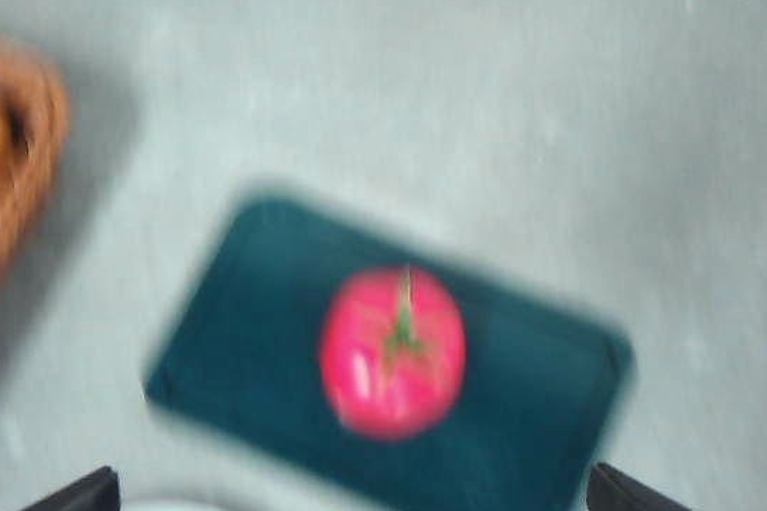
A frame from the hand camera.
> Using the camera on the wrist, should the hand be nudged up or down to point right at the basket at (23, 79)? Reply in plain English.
Aiming the end effector at the basket at (23, 79) requires, in the camera image, a move up.
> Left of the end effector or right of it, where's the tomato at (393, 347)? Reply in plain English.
Compared with the jaws, the tomato at (393, 347) is off to the right.
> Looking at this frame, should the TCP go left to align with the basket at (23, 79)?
yes
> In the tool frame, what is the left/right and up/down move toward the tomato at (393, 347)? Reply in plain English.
To center the tomato at (393, 347) on the tool axis, the gripper moves 2.0 centimetres to the right and 5.2 centimetres down.
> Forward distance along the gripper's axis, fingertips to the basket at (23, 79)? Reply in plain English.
Along the tool axis, the basket at (23, 79) sits beyond the tool tip by 28.1 centimetres.
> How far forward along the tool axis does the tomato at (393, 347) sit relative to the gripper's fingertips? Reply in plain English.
Ignoring sideways offset, the tomato at (393, 347) is ahead of the fingertips along the gripper's pointing direction by 19.4 centimetres.
